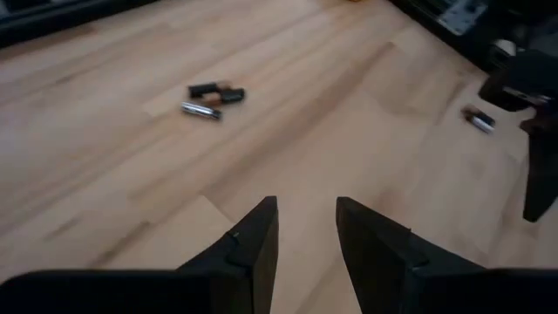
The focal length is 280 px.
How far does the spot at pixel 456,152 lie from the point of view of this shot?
39.1 centimeters
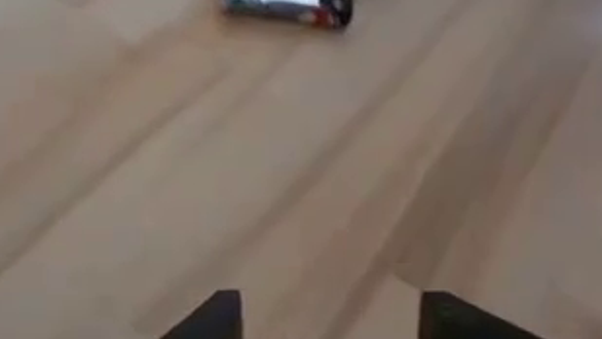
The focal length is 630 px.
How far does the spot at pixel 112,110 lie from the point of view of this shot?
17.1 centimeters
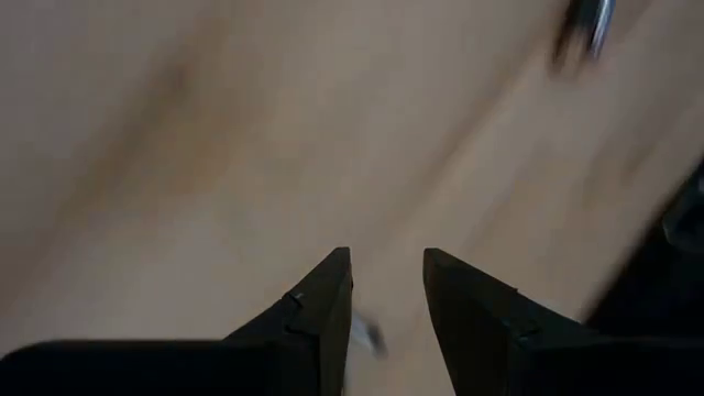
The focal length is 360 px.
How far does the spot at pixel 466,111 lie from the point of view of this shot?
20.0 centimeters
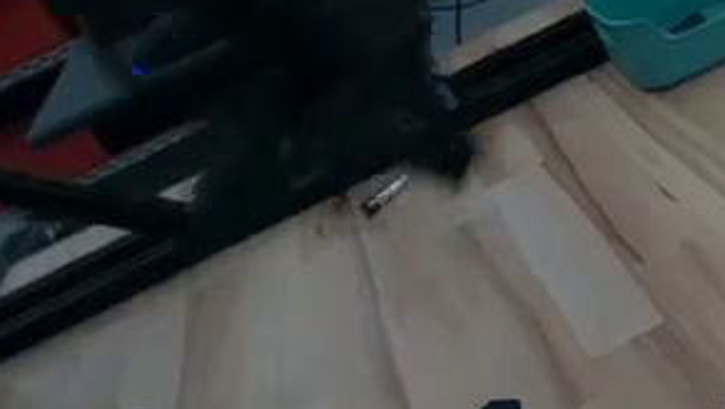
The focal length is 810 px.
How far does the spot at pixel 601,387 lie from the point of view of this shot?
35.9 centimeters
